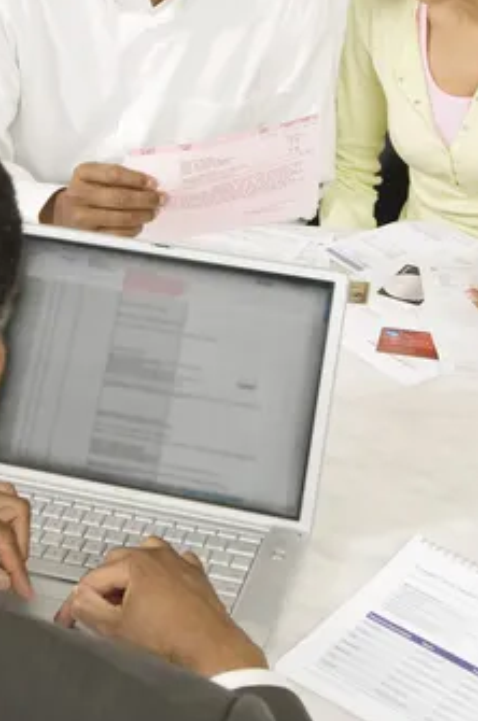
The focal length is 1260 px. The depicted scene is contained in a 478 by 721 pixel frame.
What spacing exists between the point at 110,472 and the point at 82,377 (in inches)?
3.7

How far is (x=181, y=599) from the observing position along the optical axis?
988 mm

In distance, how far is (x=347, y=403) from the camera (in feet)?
4.78

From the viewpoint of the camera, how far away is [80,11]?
198 centimetres

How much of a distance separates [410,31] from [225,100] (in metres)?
0.32

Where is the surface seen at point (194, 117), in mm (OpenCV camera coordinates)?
(-73, -403, 2076)

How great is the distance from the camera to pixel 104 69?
2009mm

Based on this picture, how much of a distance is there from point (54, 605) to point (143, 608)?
144mm

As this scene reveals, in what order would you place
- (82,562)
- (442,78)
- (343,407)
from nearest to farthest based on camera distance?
(82,562) → (343,407) → (442,78)

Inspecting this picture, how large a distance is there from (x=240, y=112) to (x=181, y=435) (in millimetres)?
1024

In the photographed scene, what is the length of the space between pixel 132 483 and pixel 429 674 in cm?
33

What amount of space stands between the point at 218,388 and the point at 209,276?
0.11m

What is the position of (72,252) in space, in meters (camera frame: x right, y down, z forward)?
(-0.16, -0.10, 1.21)

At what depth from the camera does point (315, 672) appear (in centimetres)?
106

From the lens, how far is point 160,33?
201 centimetres

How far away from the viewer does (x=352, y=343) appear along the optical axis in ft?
5.12

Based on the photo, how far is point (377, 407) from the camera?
4.77 ft

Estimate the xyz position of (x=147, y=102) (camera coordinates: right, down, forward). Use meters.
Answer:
(-0.15, -0.42, 2.04)

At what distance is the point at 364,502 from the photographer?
129 centimetres

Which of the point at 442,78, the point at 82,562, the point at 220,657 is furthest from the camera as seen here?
the point at 442,78

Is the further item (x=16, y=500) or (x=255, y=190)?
(x=255, y=190)

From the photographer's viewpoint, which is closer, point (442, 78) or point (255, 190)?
point (255, 190)

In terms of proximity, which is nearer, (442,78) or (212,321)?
(212,321)
